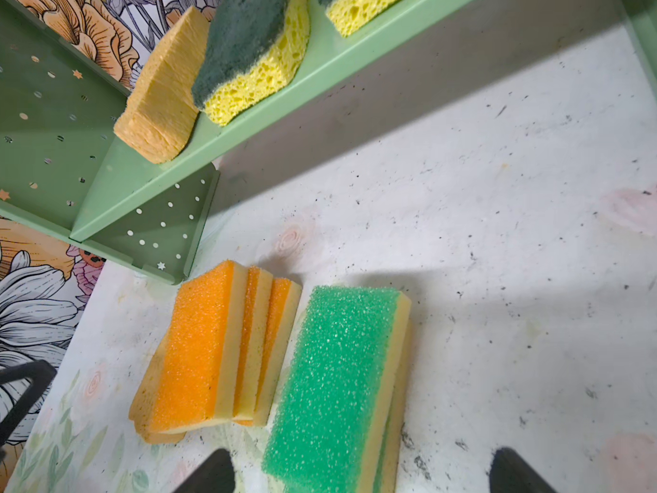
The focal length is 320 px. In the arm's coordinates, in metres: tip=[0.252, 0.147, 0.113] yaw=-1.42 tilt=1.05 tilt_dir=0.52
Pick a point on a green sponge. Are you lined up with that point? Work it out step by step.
Green sponge: at (321, 456)
Where the gripper would land if lowered straight down: (464, 462)
Offset right in the image ≈ -0.065 m
Offset up in the image ≈ 0.004 m
Image right, in the arm's axes = (cos(yaw), sin(yaw)) = (cos(-1.42), sin(-1.42)) = (0.150, -0.989)
Image up, in the arm's axes = (-sin(yaw), cos(yaw)) = (0.989, 0.150)
Move = offset right × image right + offset up × image up = -0.065 × (0.150, -0.989) + 0.004 × (0.989, 0.150) = (-0.006, 0.065) m
New position = tip + move = (0.252, 0.147) + (-0.006, 0.065) = (0.246, 0.212) m
Distance to move = √((-0.006)² + 0.065²) = 0.065 m
Lined up (within 0.02 m)? 0.065 ≥ 0.02, so no
